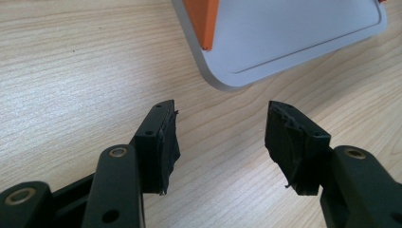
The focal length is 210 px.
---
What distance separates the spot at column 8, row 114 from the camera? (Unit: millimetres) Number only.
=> 101
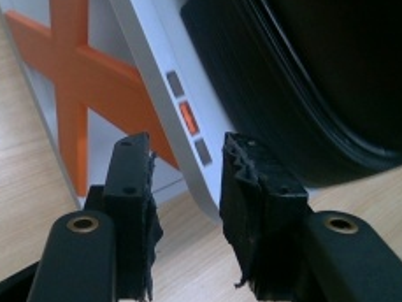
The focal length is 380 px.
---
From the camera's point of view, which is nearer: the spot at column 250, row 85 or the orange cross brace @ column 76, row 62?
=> spot at column 250, row 85
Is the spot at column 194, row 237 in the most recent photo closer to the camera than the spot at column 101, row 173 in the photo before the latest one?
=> No.
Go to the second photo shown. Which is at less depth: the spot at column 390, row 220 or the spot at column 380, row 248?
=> spot at column 380, row 248
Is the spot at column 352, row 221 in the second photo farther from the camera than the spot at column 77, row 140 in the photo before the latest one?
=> No.
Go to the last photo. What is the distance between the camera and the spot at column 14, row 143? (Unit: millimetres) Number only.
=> 263
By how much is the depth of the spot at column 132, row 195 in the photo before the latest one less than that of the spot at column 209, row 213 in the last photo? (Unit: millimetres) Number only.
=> 91
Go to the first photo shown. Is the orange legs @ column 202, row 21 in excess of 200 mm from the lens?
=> No.
